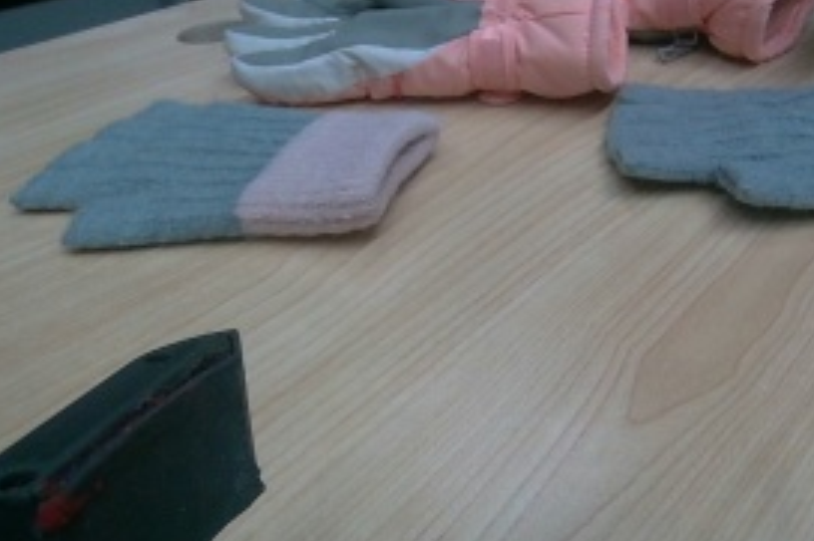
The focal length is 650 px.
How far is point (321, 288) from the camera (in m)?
0.21
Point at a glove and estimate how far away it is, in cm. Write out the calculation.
Location: (219, 171)
Edges: (27, 182), (427, 156)
Size in pixels = √((427 - 27)² + (182 - 156)²) = 401 px
Actual size ≈ 16.0 cm
Depth = focal length · actual size / size in pixels = 650 · 16.0 / 401 = 25.9 cm
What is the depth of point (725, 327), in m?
0.19
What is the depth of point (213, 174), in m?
0.25
